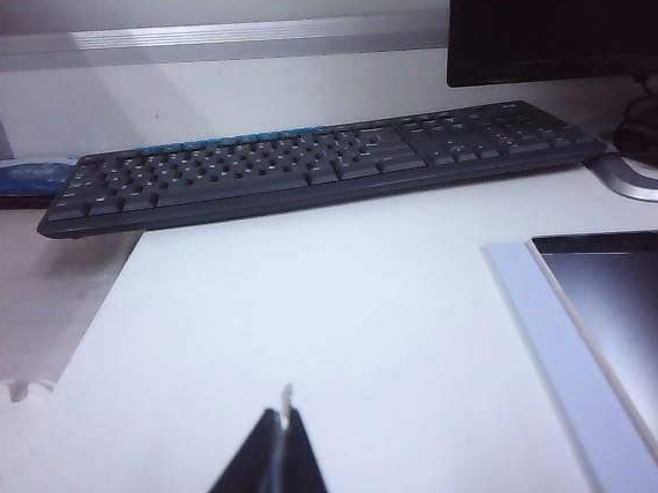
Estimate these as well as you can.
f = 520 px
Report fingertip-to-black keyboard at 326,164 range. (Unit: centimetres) 32.3
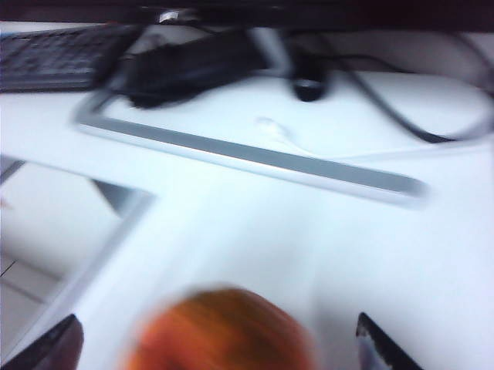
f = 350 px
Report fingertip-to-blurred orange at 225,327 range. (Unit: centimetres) 1.7
